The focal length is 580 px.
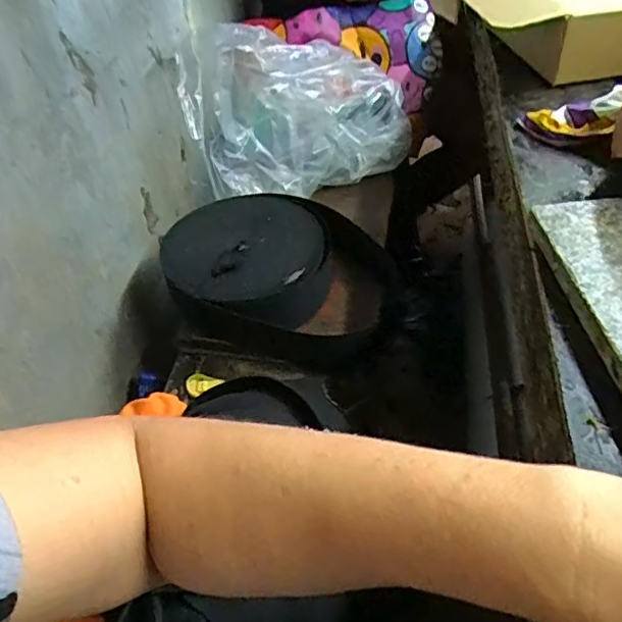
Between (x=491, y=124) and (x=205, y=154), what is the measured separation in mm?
389

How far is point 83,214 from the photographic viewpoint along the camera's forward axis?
69.6cm

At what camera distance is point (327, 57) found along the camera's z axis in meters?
0.925

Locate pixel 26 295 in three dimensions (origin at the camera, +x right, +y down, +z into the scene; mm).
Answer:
(-294, -16, 593)

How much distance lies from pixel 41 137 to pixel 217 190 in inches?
11.48

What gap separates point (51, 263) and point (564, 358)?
20.80 inches

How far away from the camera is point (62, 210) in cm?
65.5

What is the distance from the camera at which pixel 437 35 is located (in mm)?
998

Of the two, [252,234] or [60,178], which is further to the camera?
[252,234]

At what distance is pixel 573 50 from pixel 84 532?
643mm

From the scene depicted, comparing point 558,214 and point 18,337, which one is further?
point 18,337

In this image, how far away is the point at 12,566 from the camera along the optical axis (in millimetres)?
199

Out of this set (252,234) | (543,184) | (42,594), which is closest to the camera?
(42,594)

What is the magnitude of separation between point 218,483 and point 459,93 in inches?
41.45

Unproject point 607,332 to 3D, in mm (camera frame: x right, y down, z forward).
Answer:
(183, 14, 355)

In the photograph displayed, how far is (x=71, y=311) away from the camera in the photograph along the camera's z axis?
673mm

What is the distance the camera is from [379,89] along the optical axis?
93.1 centimetres

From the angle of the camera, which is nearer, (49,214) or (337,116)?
(49,214)

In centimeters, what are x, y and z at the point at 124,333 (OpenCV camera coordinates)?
(-24.5, 3.0, 75.8)

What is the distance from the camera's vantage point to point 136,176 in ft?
2.635

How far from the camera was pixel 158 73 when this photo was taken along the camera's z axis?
0.893m

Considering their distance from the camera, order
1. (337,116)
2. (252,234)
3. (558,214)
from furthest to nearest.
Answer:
(337,116), (252,234), (558,214)

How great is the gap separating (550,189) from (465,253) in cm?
92.7
